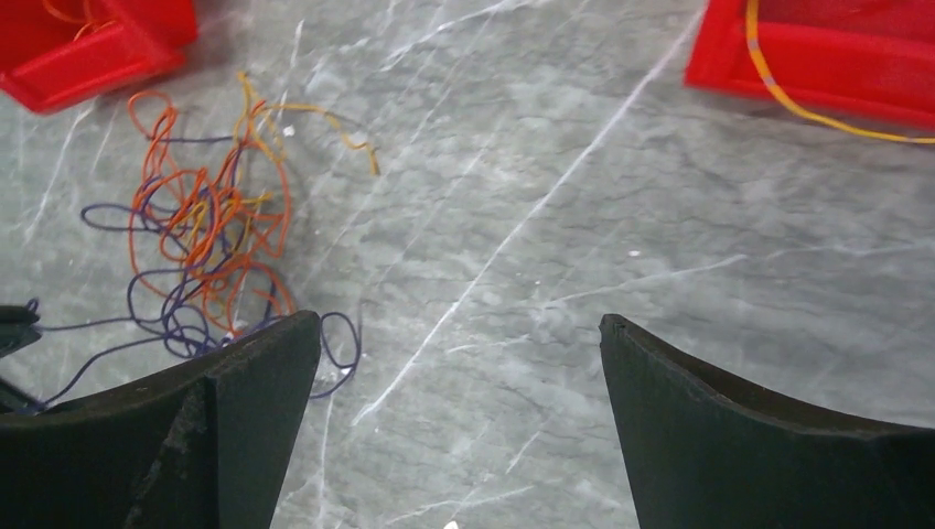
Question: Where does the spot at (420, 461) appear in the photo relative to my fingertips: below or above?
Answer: Below.

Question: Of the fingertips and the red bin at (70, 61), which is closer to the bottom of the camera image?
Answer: The fingertips.

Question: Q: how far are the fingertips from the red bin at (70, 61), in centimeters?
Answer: About 28.4 cm.

